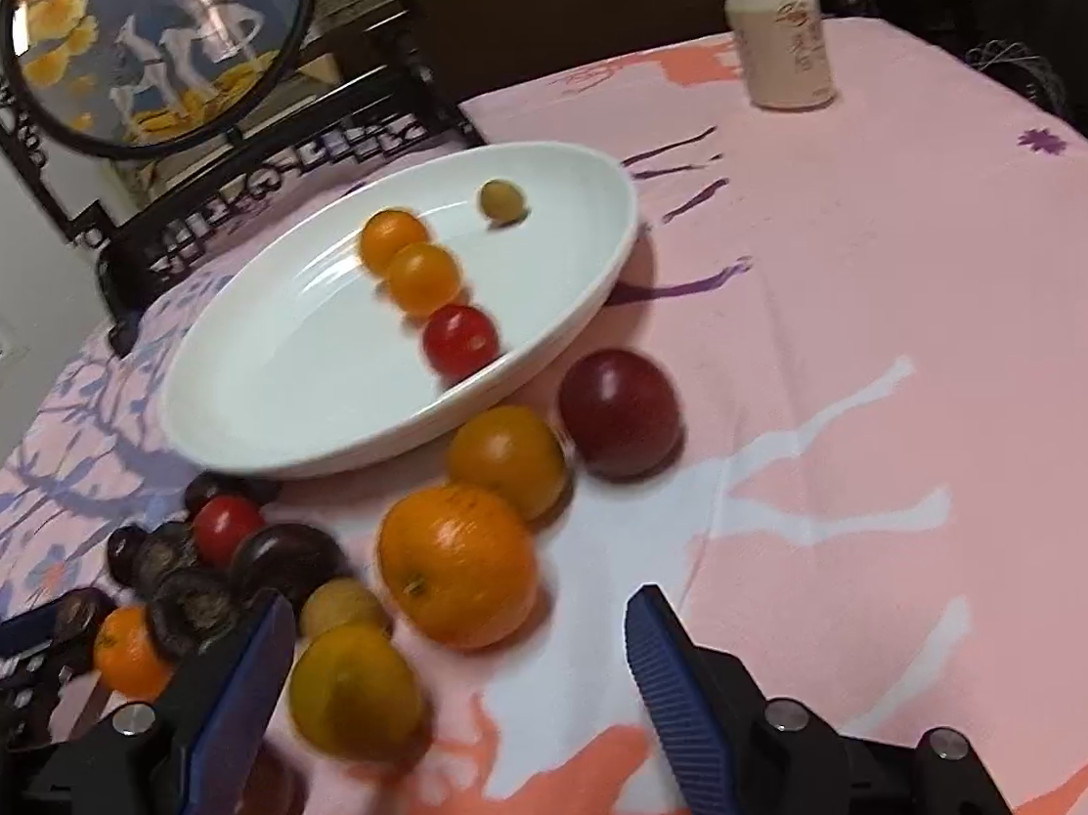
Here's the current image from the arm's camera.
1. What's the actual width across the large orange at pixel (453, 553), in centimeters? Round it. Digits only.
4
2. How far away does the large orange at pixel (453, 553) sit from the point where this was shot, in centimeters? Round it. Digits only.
14
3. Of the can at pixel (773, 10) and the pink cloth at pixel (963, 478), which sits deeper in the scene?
can
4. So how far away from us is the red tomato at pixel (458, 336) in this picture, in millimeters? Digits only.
212
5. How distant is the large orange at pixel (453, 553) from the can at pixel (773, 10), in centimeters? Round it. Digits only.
37
